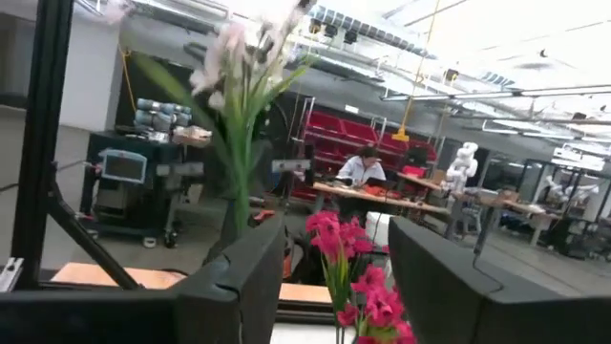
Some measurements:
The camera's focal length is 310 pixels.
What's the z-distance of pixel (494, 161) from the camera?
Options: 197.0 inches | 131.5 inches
197.0 inches

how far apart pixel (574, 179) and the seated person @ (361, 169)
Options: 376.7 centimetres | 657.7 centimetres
376.7 centimetres

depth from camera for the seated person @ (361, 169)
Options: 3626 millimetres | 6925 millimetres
3626 millimetres

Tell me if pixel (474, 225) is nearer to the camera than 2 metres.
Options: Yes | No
No

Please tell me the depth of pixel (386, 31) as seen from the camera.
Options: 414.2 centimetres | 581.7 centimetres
414.2 centimetres

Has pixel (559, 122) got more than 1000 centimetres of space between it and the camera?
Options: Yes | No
No

